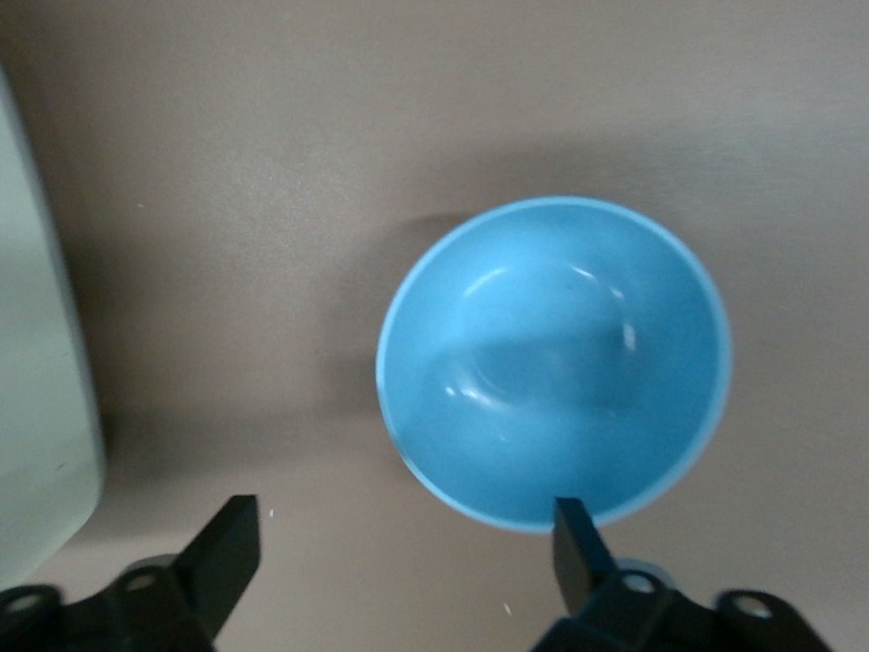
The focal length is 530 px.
Compute the distance along the gripper's forward axis from the finger tips to the blue bowl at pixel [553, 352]. Answer in m. Leave out the unit. -> 0.076
Which way should I jog the tool to line it up with the blue bowl, left or right? -> right
